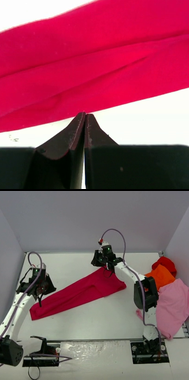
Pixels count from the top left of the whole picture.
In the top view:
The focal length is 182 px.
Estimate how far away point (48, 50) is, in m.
0.252
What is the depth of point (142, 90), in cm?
32.3
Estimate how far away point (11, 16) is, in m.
0.233
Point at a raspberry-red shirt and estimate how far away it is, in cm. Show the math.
Position in the image: (99, 60)
Opposite edges: (82, 6), (104, 108)
Size in pixels = sqrt((104 - 82)^2 + (108 - 6)^2) = 104 px
Physical size ≈ 16.2 cm
Depth = focal length * physical size / size in pixels = 182 * 16.2 / 104 = 28.4 cm
